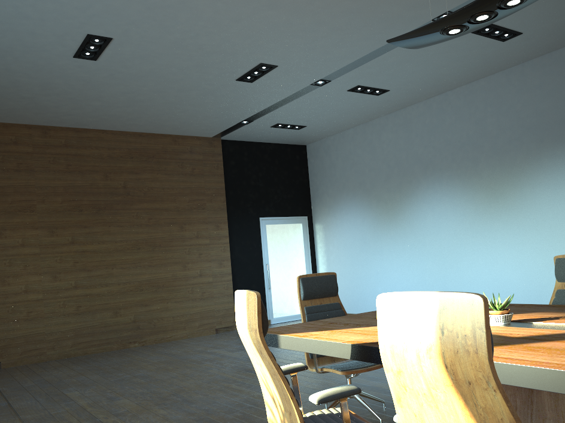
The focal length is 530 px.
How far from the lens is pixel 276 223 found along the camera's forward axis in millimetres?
10903

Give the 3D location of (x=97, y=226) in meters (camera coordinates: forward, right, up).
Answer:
(8.77, -3.06, -0.25)

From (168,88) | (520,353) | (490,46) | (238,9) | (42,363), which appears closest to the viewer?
(520,353)

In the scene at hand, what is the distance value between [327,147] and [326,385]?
261 inches

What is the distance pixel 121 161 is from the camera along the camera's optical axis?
30.0 feet

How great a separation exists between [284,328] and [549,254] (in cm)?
515

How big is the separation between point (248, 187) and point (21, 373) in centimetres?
527

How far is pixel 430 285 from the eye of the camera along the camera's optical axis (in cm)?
883

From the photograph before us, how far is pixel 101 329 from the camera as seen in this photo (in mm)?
8577

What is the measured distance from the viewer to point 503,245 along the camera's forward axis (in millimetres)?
7716

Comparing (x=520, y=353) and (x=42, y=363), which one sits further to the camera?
(x=42, y=363)

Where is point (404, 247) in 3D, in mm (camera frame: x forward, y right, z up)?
(9291, 2136, -637)

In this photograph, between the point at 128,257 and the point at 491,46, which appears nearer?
the point at 491,46

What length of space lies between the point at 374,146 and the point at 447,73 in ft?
7.94

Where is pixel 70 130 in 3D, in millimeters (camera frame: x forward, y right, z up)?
(8737, -3467, 1320)

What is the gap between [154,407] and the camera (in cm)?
476

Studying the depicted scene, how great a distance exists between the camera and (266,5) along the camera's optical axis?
17.2 feet

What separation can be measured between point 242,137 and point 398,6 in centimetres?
532

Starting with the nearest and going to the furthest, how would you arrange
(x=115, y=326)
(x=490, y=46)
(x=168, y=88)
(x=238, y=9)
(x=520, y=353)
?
(x=520, y=353) < (x=238, y=9) < (x=490, y=46) < (x=168, y=88) < (x=115, y=326)

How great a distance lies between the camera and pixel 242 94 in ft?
25.6

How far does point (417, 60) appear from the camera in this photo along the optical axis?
23.1ft

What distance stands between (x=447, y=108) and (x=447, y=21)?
5.70m

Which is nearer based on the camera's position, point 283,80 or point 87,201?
point 283,80
